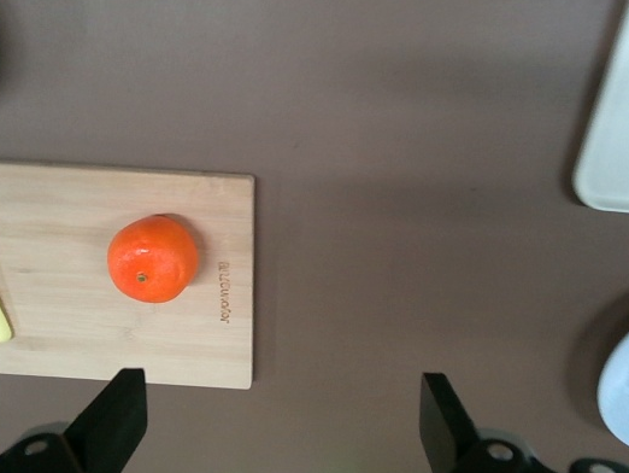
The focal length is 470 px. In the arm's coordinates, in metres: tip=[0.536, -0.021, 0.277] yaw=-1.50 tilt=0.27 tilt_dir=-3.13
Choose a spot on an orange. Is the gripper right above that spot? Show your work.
Orange: at (153, 257)
Going straight down, the gripper lands at: (306, 181)
Gap right in the picture: about -0.125 m
Gap up in the picture: about -0.044 m
Picture right, in the arm's axes = (cos(yaw), sin(yaw)) = (cos(-1.50), sin(-1.50)) = (0.071, -0.997)
Picture up, in the arm's axes = (-sin(yaw), cos(yaw)) = (0.997, 0.071)
Move = gap right * picture right + gap up * picture up = -0.125 * (0.071, -0.997) + (-0.044) * (0.997, 0.071) = (-0.053, 0.122) m
Goal = tip + move = (0.536, -0.021) + (-0.053, 0.122) = (0.483, 0.101) m
Distance to move = sqrt((-0.053)^2 + 0.122^2) = 0.133 m
Lined up (within 0.02 m)? 0.133 >= 0.02, so no
